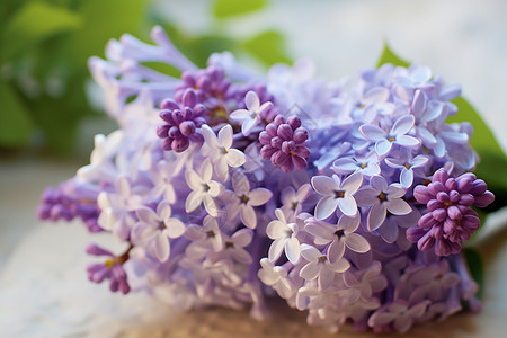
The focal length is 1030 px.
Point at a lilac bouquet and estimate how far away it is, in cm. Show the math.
Pixel: (278, 189)
Opposite edges: (49, 189), (478, 220)
Span in the image = √((478 − 49)² + (220 − 189)²) = 430 px
Physical span ≈ 13.0 cm
Distance = focal length × physical span ÷ span in the image = 1030 × 13.0 ÷ 430 = 31.1 cm
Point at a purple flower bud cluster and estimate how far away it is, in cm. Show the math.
Pixel: (448, 212)
Opposite edges: (424, 250), (472, 174)
Span in the image = √((472 − 424)² + (250 − 174)²) = 90 px
Physical span ≈ 2.5 cm
Distance = focal length × physical span ÷ span in the image = 1030 × 2.5 ÷ 90 = 28.6 cm
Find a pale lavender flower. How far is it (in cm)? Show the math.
Pixel: (338, 236)
Opposite edges: (304, 228), (368, 243)
Span in the image = √((368 − 304)² + (243 − 228)²) = 66 px
Physical span ≈ 1.9 cm
Distance = focal length × physical span ÷ span in the image = 1030 × 1.9 ÷ 66 = 29.7 cm
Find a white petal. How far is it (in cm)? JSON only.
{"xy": [376, 215], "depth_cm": 29.1}
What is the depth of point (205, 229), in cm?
31.1
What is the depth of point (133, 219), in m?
0.323
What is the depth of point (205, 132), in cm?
30.1
